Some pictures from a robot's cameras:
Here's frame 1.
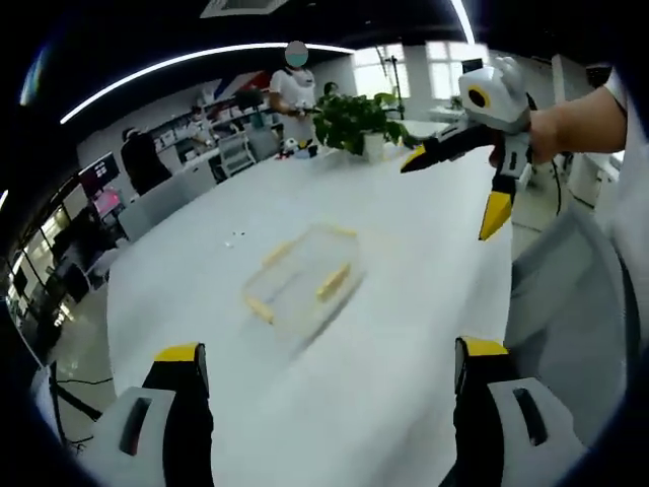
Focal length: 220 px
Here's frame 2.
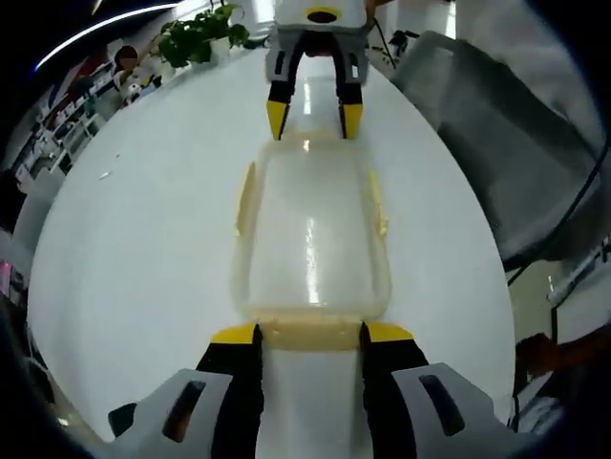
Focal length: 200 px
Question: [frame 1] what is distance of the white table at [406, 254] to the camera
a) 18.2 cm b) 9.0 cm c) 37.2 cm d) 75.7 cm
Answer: c

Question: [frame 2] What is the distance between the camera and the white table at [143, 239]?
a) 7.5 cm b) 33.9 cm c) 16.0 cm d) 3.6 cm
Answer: c

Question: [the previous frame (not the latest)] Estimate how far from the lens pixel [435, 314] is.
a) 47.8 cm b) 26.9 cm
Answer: b

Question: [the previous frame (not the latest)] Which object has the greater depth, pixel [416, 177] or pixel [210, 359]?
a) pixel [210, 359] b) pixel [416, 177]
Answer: b

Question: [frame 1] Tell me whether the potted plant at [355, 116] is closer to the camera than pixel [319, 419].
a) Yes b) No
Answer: b

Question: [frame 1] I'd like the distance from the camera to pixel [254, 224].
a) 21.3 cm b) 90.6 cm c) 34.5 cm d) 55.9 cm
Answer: d

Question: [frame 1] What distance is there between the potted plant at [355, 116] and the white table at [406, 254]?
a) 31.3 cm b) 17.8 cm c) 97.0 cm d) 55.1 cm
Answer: d

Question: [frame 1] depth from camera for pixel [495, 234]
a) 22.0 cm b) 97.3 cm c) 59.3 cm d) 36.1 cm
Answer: d

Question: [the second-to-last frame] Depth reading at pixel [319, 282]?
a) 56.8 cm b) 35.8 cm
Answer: b

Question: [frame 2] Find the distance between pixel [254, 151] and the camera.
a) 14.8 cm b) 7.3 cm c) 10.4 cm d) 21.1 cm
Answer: d

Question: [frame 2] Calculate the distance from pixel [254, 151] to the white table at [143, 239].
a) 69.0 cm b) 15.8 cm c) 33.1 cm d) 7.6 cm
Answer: b

